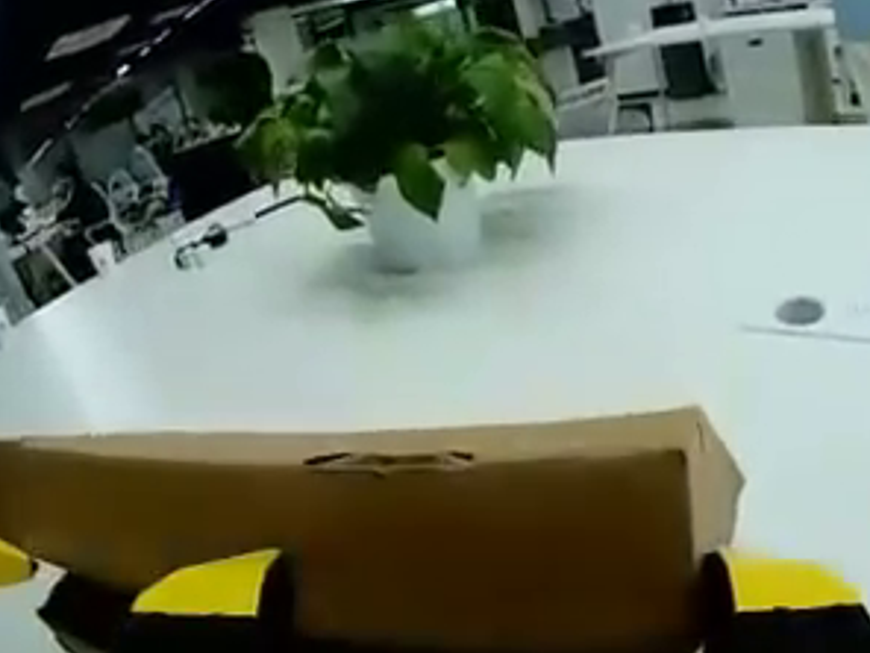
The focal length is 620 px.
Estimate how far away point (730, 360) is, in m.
0.42
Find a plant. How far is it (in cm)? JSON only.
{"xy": [410, 101], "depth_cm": 61.6}
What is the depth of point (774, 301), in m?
0.47
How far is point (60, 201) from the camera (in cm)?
440.5
